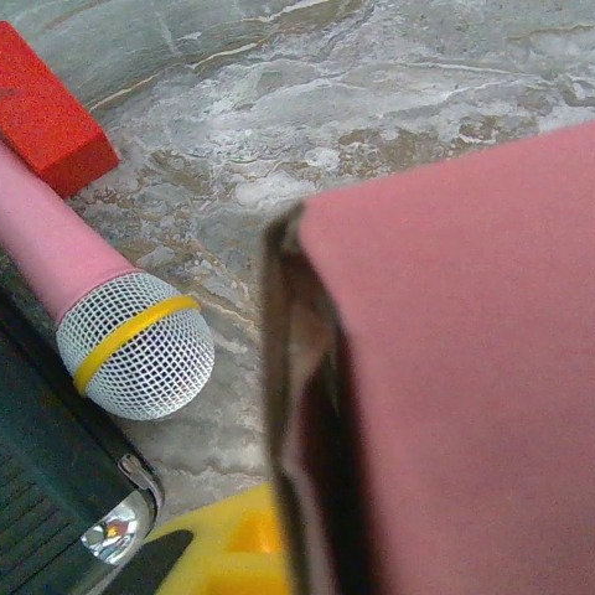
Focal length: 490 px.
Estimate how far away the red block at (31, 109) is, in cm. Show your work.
Actual size ≈ 3.1 cm
Opposite edges: (2, 135), (62, 83)
Size in pixels = √((62 - 2)² + (135 - 83)²) = 79 px
Depth = focal length × actual size / size in pixels = 490 × 3.1 / 79 = 19.2 cm
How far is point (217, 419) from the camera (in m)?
0.214
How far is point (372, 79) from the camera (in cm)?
26.1
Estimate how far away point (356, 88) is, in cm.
25.8
